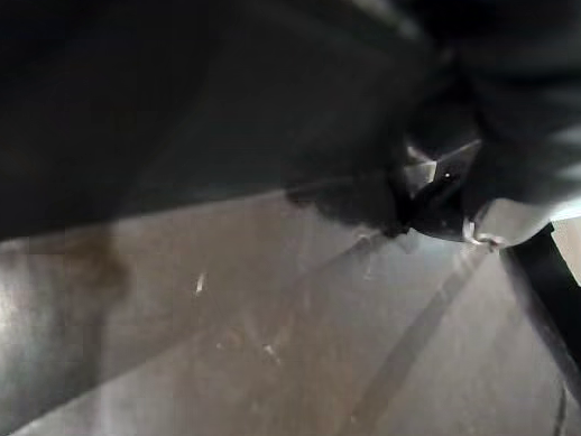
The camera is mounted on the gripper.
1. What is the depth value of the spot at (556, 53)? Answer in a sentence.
From where the picture was taken, the spot at (556, 53) is about 6.3 cm away.
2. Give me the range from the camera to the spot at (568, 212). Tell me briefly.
The spot at (568, 212) is at a depth of 6.1 cm.
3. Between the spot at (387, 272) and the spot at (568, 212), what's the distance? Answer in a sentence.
The segment joining the spot at (387, 272) and the spot at (568, 212) has a length of 6.3 cm.
